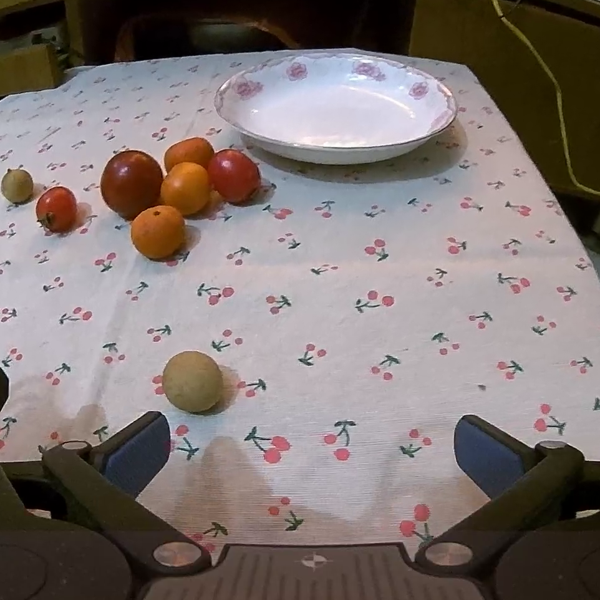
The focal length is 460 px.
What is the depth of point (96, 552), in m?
0.051
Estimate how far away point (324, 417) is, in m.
0.190
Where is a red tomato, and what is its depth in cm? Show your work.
Pixel: (233, 175)
Endpoints: (218, 194), (248, 157)
Span in pixels = √((248 − 218)² + (194 − 157)²) = 48 px
Actual span ≈ 2.9 cm
Distance from the camera = focal length × actual span ÷ span in pixels = 460 × 2.9 ÷ 48 = 27.8 cm
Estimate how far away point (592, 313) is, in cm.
22.4
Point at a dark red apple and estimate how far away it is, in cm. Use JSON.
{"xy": [130, 183], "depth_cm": 26.1}
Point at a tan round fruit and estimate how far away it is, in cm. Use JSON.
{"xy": [17, 185], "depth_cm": 28.0}
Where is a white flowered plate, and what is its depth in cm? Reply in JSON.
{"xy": [335, 111], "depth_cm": 35.5}
